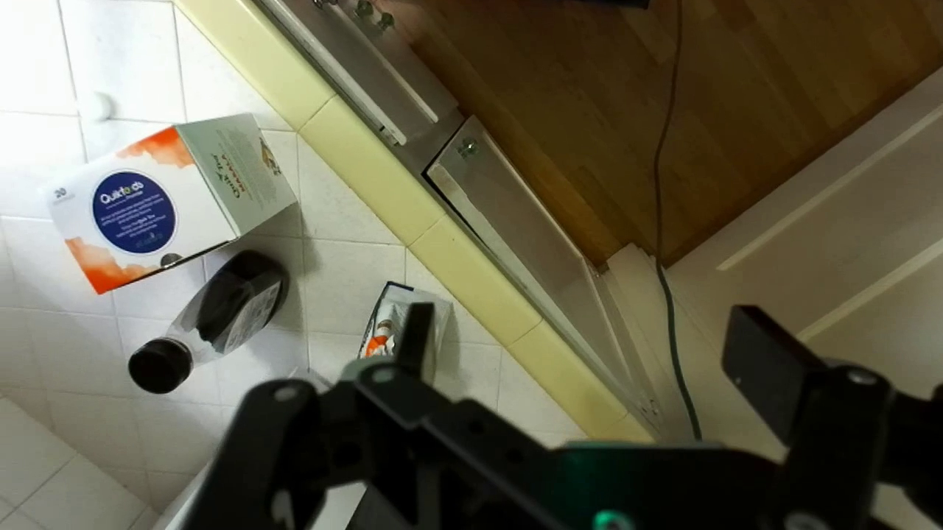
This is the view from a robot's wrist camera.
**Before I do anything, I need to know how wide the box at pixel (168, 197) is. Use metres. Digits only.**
0.096

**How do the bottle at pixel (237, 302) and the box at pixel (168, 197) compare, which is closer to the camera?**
box

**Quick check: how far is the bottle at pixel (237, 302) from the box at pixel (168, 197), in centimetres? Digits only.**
11.2

